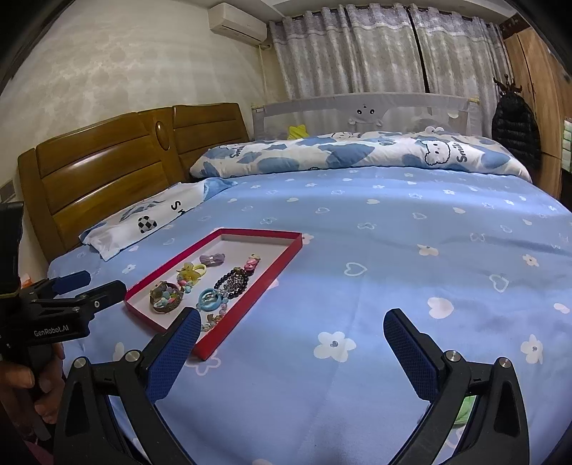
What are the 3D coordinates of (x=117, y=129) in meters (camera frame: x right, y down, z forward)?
(-0.891, -0.598, 0.752)

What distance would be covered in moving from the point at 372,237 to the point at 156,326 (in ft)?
1.273

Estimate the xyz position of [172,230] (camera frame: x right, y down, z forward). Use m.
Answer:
(-0.378, -0.047, 0.632)

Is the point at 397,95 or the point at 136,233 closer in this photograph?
the point at 136,233

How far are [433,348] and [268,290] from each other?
10.29 inches

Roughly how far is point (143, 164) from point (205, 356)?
115.5 cm

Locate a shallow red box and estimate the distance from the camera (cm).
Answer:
(243, 304), 26.3 cm

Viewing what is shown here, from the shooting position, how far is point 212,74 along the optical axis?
1331mm

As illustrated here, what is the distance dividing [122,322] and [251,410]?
0.847 feet

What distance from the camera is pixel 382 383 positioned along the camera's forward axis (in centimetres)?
15.6

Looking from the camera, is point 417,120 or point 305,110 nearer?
point 417,120

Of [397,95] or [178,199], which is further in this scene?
[397,95]

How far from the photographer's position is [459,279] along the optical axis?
0.825 feet

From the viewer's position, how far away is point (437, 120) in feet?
3.788

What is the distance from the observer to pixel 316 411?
145 mm

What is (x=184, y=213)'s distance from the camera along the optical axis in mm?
765

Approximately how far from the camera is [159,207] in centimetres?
72.3

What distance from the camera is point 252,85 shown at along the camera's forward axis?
1828 millimetres
